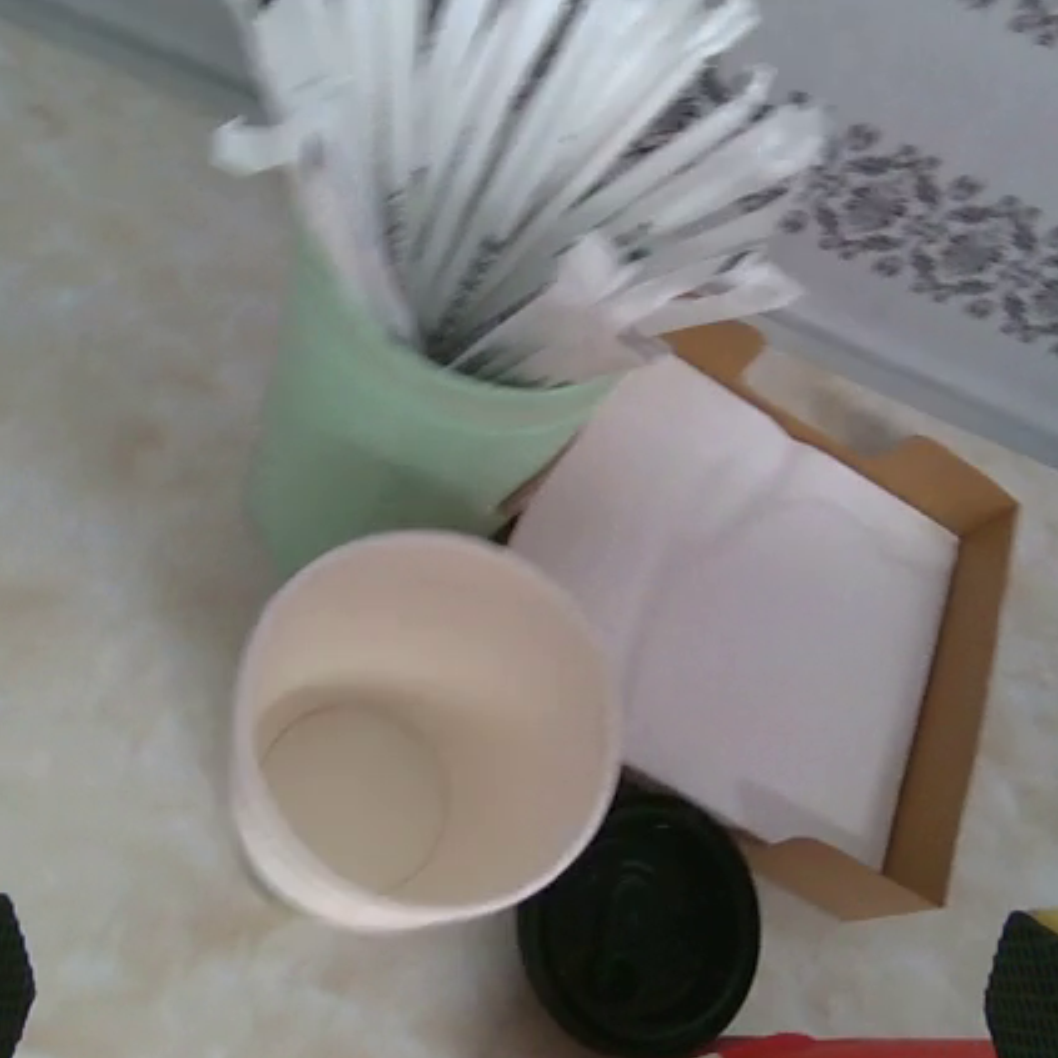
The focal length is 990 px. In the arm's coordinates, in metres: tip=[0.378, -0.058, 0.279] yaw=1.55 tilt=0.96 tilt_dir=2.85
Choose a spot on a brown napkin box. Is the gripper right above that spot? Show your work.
Brown napkin box: at (769, 611)
Spot straight below the gripper: (213, 1034)
Error right in the picture: about 0.211 m
Error up in the picture: about 0.174 m
Picture right, in the arm's axes = (cos(yaw), sin(yaw)) = (cos(1.55), sin(1.55)) = (0.021, 1.000)
Picture up, in the arm's axes = (-sin(yaw), cos(yaw)) = (-1.000, 0.021)
Move = error right * picture right + error up * picture up = 0.211 * (0.021, 1.000) + 0.174 * (-1.000, 0.021) = (-0.170, 0.215) m
Goal = tip + move = (0.378, -0.058) + (-0.170, 0.215) = (0.208, 0.157) m
Length of the move = sqrt((-0.170)^2 + 0.215^2) = 0.274 m
Lined up (within 0.02 m)? 0.274 >= 0.02, so no
